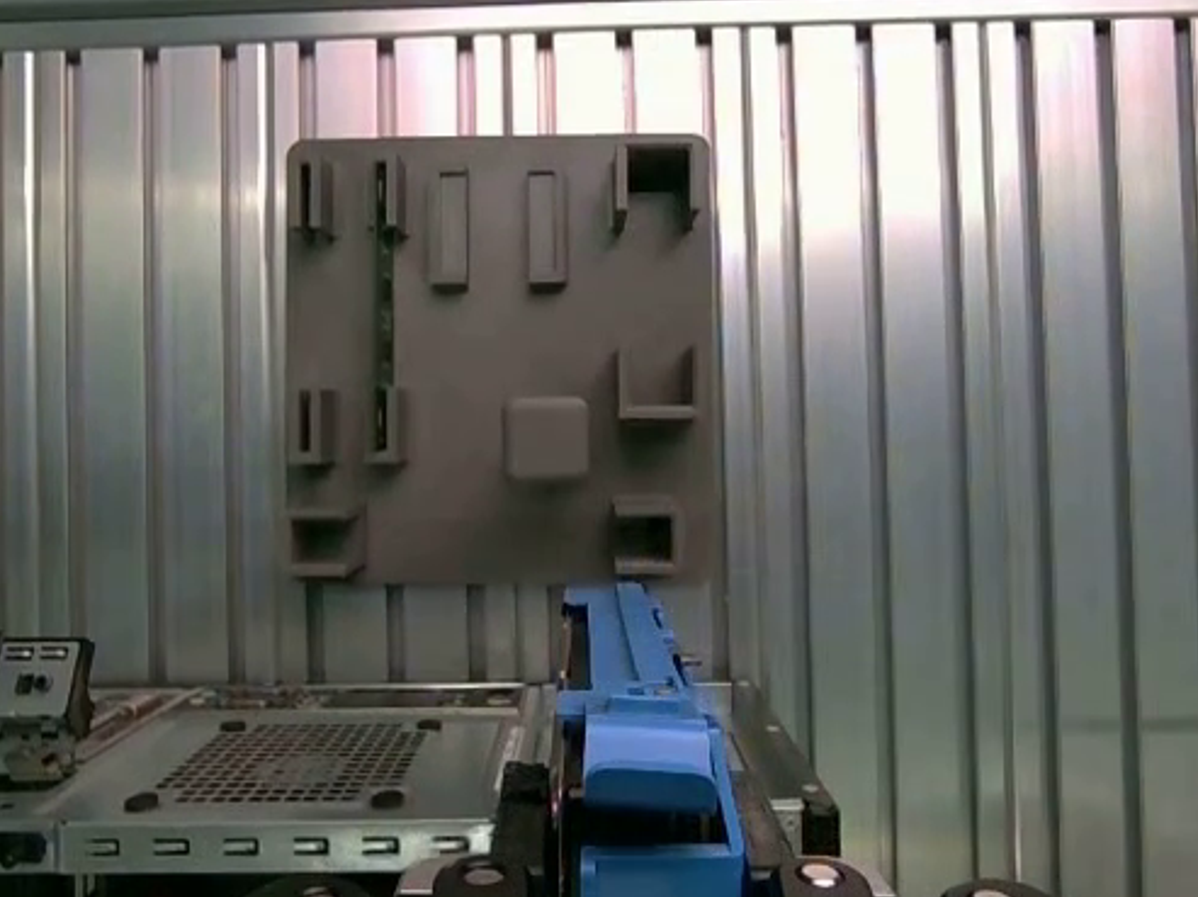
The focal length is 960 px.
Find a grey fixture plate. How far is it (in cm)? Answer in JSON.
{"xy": [504, 334], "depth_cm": 46.4}
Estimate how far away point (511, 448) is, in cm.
32.8
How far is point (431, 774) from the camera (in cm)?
33.8
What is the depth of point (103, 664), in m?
0.471
